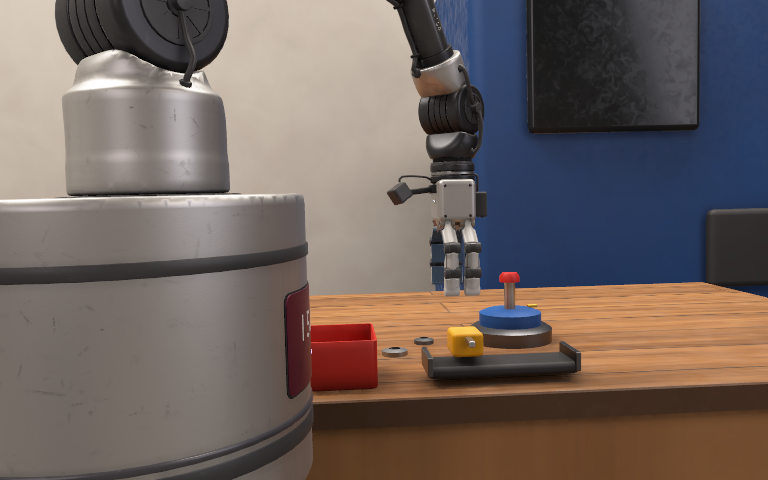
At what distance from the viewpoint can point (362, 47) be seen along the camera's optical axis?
3390 mm

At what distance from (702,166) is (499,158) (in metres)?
0.659

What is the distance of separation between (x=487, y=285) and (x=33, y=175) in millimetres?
2388

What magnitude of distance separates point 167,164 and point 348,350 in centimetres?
45.9

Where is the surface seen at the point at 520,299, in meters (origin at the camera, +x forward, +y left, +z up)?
(1.724, -0.345, -0.150)

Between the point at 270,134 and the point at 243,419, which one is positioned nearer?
the point at 243,419

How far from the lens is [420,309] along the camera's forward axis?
5.287 feet

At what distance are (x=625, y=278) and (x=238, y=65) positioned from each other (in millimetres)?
2132

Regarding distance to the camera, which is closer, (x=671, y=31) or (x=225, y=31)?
(x=225, y=31)

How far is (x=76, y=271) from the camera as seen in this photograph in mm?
463

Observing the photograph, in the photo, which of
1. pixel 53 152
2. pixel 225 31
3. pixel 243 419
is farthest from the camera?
pixel 53 152

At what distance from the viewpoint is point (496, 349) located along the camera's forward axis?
3.876ft

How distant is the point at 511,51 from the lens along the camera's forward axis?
2117 mm

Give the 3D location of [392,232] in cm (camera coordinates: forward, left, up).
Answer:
(345.9, -4.3, 3.8)

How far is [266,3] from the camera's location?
3.346 m

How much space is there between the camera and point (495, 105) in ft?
6.969

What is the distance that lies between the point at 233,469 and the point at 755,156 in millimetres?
2166

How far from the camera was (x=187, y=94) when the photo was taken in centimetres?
57.5

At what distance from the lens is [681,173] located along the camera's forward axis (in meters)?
2.178

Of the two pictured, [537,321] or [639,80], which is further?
[639,80]

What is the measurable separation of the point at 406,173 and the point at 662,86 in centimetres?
152.9

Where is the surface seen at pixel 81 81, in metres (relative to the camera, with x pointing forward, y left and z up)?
(0.575, 0.255, 0.134)

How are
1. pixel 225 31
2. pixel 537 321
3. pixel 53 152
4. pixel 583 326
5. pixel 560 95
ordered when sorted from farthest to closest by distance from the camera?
pixel 53 152 > pixel 560 95 > pixel 583 326 > pixel 537 321 > pixel 225 31
